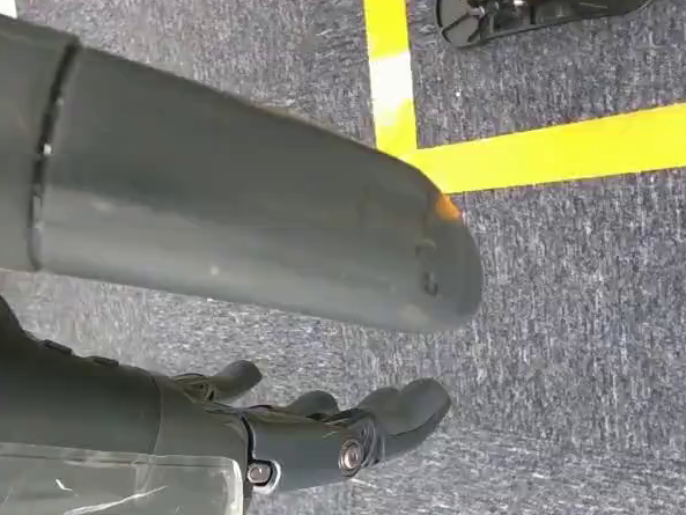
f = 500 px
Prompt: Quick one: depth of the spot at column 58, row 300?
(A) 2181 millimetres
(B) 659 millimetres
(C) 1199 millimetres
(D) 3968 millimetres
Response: (C)

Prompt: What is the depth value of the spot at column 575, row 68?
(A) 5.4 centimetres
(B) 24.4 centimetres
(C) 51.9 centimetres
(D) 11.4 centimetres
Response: (C)

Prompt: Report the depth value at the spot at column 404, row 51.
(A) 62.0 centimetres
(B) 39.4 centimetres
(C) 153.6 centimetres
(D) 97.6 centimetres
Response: (A)

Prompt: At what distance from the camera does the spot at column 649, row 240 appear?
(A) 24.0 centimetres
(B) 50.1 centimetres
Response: (B)

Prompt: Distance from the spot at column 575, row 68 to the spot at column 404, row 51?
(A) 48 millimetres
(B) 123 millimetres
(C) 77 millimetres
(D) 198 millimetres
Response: (D)

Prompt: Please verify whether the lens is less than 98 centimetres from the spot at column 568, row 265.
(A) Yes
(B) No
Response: (A)

